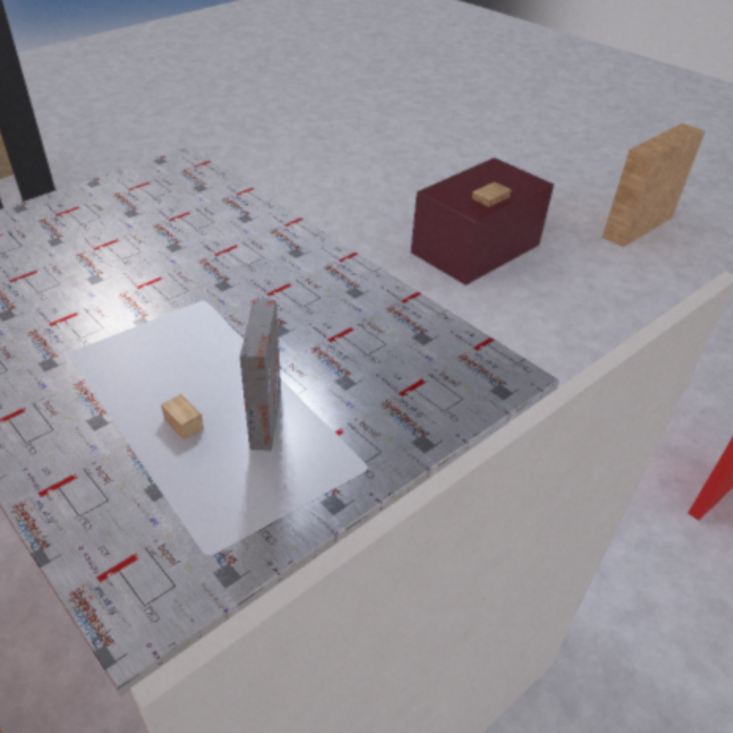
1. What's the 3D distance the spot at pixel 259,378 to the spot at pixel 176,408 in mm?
203
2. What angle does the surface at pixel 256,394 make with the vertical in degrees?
0
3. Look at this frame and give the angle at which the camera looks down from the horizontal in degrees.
41
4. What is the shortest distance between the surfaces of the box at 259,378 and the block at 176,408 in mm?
82
